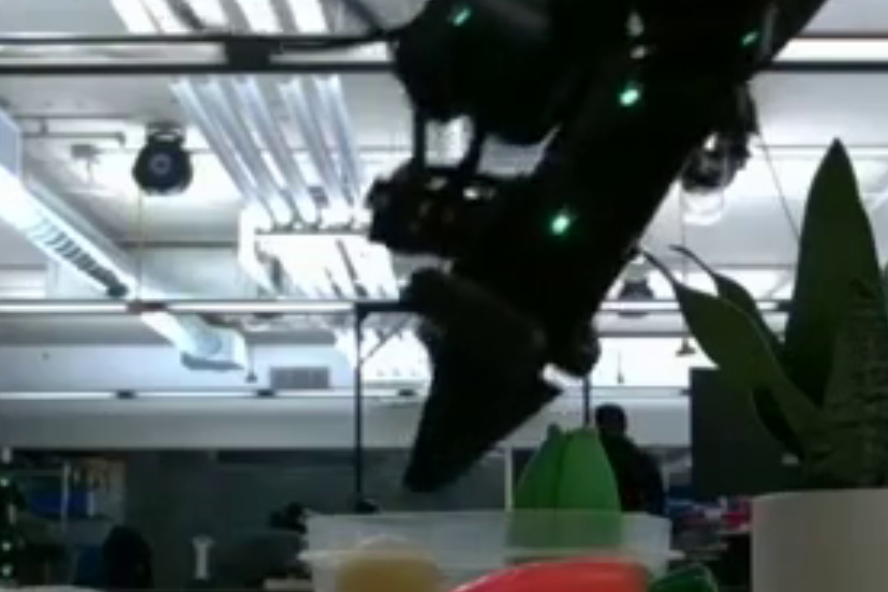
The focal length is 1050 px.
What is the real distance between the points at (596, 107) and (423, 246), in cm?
9.4
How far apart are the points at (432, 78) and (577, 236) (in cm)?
10.1
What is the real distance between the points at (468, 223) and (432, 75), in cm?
7.1
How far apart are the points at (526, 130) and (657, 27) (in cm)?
7.3
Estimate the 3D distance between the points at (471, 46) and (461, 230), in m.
0.08
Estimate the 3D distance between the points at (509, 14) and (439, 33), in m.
0.03
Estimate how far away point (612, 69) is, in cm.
43.7
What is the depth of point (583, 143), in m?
0.44
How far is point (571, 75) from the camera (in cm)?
46.6
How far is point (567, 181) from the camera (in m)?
0.44
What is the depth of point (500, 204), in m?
0.45
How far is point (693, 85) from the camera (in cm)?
43.4
